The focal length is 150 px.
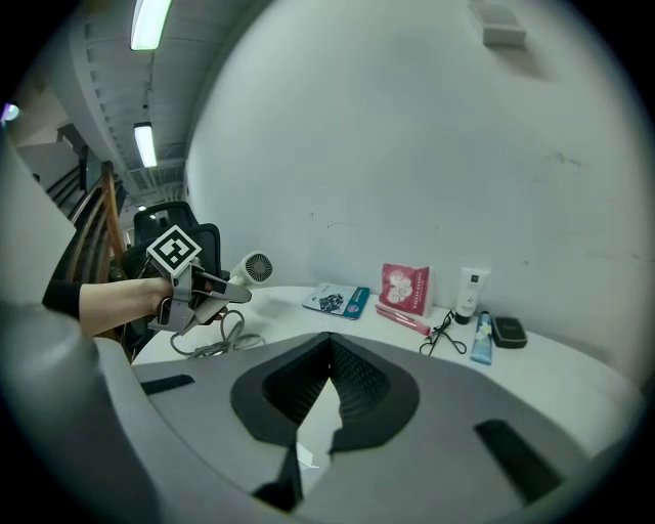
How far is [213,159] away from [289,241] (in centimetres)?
98.7

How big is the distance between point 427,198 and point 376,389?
0.30 meters

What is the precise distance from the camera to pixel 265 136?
44.1 centimetres

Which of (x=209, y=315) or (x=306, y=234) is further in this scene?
(x=306, y=234)

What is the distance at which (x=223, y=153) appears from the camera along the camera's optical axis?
0.70 meters

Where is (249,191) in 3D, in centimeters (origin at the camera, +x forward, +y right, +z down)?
(62.2, -36.0, -31.0)

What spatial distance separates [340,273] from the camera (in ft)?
1.43

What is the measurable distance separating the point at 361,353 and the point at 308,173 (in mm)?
433

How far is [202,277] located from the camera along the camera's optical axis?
0.21 m

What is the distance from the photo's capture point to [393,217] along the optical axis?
29.6cm

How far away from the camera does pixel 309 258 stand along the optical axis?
502 millimetres

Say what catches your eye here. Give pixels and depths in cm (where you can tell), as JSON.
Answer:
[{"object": "hair dryer", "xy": [251, 268], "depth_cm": 28.5}, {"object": "counter", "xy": [553, 374]}]

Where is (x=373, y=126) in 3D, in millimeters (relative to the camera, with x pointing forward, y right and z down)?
(246, 89, -268)

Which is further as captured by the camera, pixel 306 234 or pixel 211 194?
pixel 211 194

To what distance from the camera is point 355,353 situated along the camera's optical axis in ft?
0.25

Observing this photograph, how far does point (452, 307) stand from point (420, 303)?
0.08 metres

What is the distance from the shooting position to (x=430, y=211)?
246 mm

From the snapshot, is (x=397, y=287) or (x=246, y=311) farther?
(x=246, y=311)
